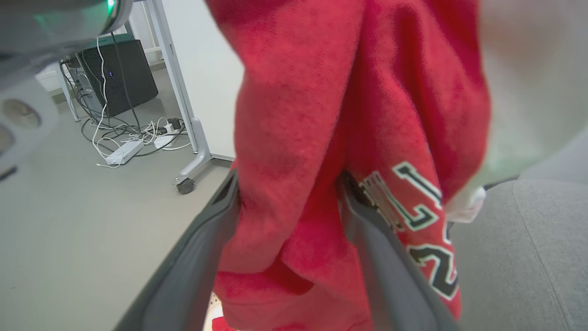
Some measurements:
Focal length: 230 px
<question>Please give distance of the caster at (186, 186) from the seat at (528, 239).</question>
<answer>913 millimeters</answer>
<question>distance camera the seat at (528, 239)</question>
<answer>264 millimeters</answer>
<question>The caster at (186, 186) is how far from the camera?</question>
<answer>848 millimeters</answer>
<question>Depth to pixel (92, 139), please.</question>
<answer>1285 millimeters</answer>
